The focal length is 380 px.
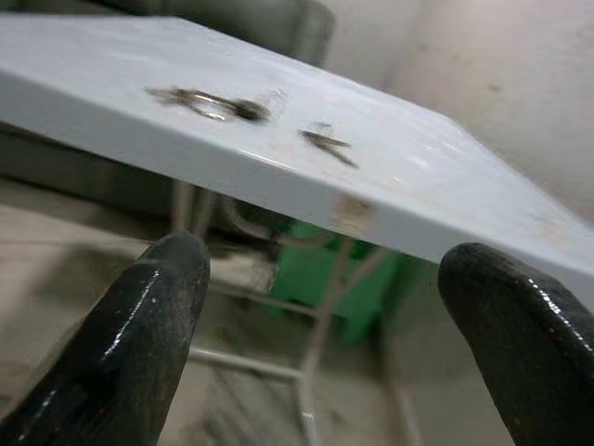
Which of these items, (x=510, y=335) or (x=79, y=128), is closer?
(x=510, y=335)

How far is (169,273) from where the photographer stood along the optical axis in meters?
0.075

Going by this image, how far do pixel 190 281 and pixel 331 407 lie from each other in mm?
989

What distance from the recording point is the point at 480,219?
346 mm

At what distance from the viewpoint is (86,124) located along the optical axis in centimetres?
27.4

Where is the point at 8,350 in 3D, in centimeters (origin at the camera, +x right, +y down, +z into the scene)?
(-62.8, 27.6, 79.8)

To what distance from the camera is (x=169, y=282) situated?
0.073 m

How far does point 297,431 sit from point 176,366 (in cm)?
91.0

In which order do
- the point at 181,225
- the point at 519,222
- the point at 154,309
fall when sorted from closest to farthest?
1. the point at 154,309
2. the point at 519,222
3. the point at 181,225

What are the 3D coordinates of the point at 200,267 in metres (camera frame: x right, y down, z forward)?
(-0.024, 0.011, 0.091)

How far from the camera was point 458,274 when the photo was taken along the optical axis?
0.305ft

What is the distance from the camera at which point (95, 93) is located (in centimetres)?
27.5

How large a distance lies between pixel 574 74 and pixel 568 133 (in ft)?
0.435

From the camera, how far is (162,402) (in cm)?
7.4

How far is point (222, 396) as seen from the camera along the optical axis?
878 millimetres

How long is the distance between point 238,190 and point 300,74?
1.596ft

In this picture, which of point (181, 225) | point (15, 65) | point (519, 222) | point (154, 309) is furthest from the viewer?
point (181, 225)

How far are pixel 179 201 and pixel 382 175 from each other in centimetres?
45.5

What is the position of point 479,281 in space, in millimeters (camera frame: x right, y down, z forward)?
(40, 13, 84)

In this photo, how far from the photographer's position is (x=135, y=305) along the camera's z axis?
0.064 meters

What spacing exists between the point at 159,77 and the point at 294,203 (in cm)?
19.3

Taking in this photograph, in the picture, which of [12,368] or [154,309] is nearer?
[154,309]

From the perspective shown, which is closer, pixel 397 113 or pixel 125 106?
pixel 125 106
